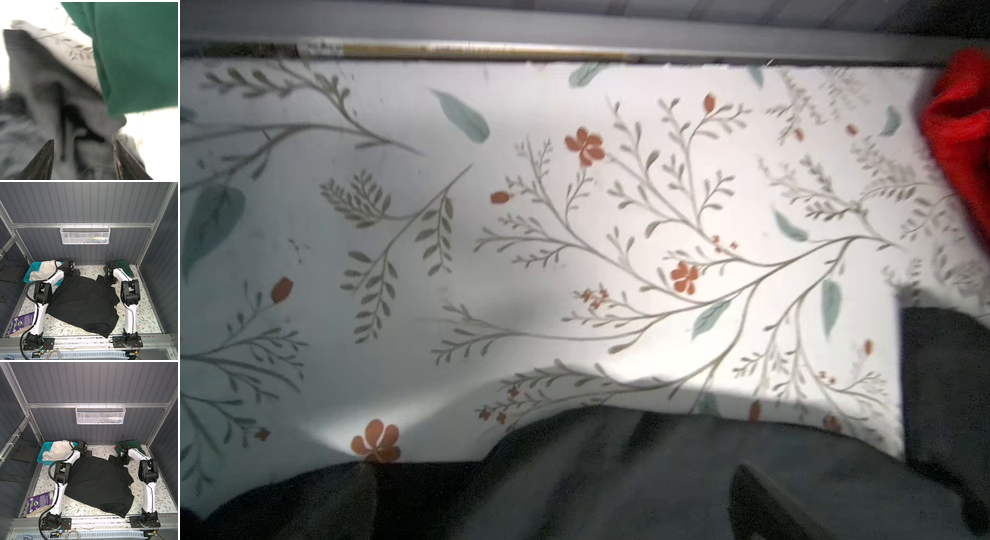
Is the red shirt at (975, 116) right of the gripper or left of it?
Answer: The answer is right.
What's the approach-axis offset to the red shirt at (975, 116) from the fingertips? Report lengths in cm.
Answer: Approximately 16.8 centimeters.
